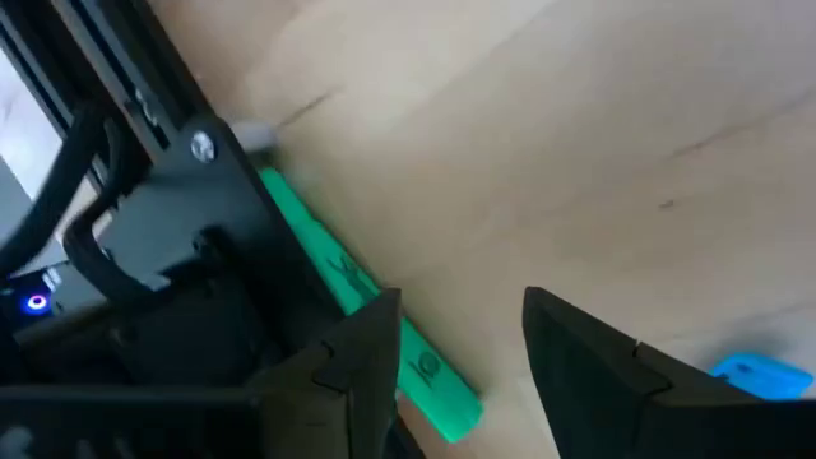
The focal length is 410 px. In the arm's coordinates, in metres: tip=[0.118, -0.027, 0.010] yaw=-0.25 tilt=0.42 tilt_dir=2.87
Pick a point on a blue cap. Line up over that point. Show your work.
Blue cap: pixel (765, 375)
Where the gripper would land: (481, 262)
Gap right in the picture ≈ 0.075 m
Gap up in the picture ≈ -0.012 m
Picture right, in the arm's axes = (cos(yaw), sin(yaw)) = (cos(-0.25), sin(-0.25)) = (0.969, -0.247)
Picture up, in the arm's axes = (-sin(yaw), cos(yaw)) = (0.247, 0.969)
Move = gap right · picture right + gap up · picture up = 0.075 · (0.969, -0.247) + (-0.012) · (0.247, 0.969) = (0.070, -0.030) m
New position = tip + move = (0.118, -0.027) + (0.070, -0.030) = (0.188, -0.057) m
Distance to move = √(0.070² + (-0.030)²) = 0.076 m
Lined up before the move (within 0.02 m)? 0.076 ≥ 0.02, so no
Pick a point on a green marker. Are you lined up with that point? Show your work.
Green marker: pixel (342, 270)
Where the gripper would land: (481, 262)
Gap right in the picture ≈ -0.051 m
Gap up in the picture ≈ -0.010 m
Picture right, in the arm's axes = (cos(yaw), sin(yaw)) = (cos(-0.25), sin(-0.25)) = (0.969, -0.247)
Picture up, in the arm's axes = (-sin(yaw), cos(yaw)) = (0.247, 0.969)
Move = gap right · picture right + gap up · picture up = -0.051 · (0.969, -0.247) + (-0.010) · (0.247, 0.969) = (-0.052, 0.003) m
New position = tip + move = (0.118, -0.027) + (-0.052, 0.003) = (0.066, -0.024) m
Distance to move = √((-0.052)² + 0.003²) = 0.052 m
Lined up (within 0.02 m)? 0.052 ≥ 0.02, so no
